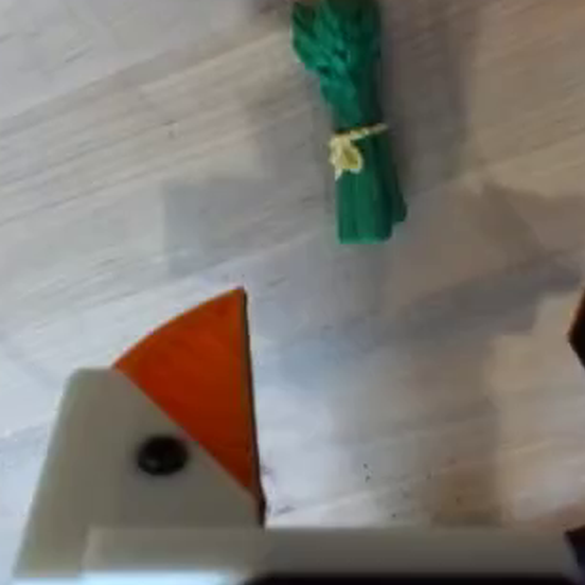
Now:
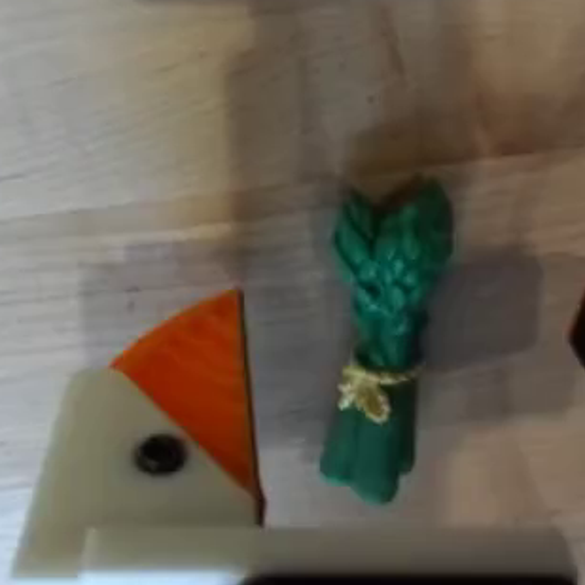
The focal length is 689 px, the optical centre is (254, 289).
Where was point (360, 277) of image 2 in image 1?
[316, 63]
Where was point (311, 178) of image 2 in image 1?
[270, 7]
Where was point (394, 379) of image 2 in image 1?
[360, 133]
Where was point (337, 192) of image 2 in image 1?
[292, 12]
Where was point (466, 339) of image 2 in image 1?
[426, 108]
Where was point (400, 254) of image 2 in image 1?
[329, 28]
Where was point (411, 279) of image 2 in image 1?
[341, 45]
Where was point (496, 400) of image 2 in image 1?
[468, 155]
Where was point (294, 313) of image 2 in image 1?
[286, 115]
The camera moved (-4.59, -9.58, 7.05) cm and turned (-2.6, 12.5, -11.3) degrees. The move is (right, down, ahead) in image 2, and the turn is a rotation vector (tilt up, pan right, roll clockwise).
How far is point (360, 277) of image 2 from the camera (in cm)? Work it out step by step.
In image 1: (316, 63)
Lens distortion: small
Without the rotation = (316, 63) rotated by (2.6, -12.5, 11.3) degrees = (213, 31)
Parallax in y = 31 - 277 = -246 px
Pixels from centre = 31 - 289 = -258 px
Depth = (focal length * move down - pixels from centre * move ahead) / parallax = (689 * (-9.58) - (-258) * 7.05) / (-246) = (-6600.62 - (-1818.9)) / (-246) = -4781.72 / (-246) = 19.4 cm
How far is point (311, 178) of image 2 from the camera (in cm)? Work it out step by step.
In image 1: (270, 7)
Lens distortion: small
Without the rotation = (270, 7) rotated by (2.6, -12.5, 11.3) degrees = (178, -39)
Parallax in y = -39 - 178 = -217 px
Pixels from centre = -39 - 289 = -328 px
Depth = (focal length * move down - pixels from centre * move ahead) / parallax = (689 * (-9.58) - (-328) * 7.05) / (-217) = (-6600.62 - (-2312.4)) / (-217) = -4288.22 / (-217) = 19.8 cm
